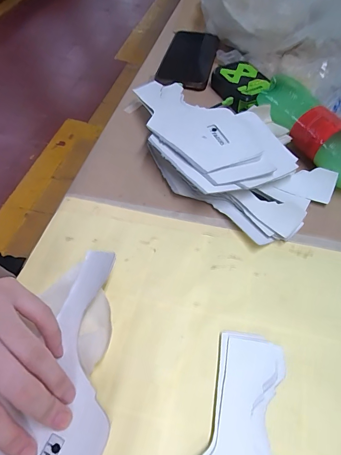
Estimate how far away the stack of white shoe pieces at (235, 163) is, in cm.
36.5
